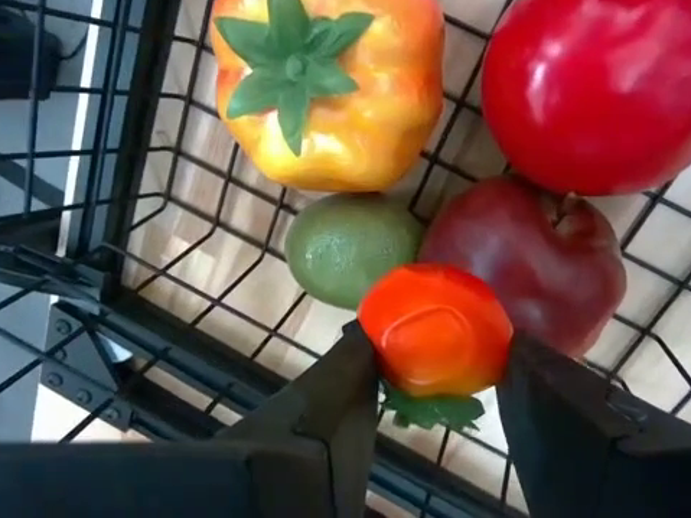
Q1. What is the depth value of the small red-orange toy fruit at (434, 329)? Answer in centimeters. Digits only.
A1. 8.8

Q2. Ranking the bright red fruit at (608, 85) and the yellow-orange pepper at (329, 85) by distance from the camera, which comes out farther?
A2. yellow-orange pepper

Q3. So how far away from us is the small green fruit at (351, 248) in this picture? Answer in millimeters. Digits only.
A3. 171

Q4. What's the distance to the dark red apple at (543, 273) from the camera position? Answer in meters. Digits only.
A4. 0.134

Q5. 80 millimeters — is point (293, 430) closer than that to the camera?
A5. Yes.

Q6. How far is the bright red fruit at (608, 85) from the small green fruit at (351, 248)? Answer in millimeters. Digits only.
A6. 96

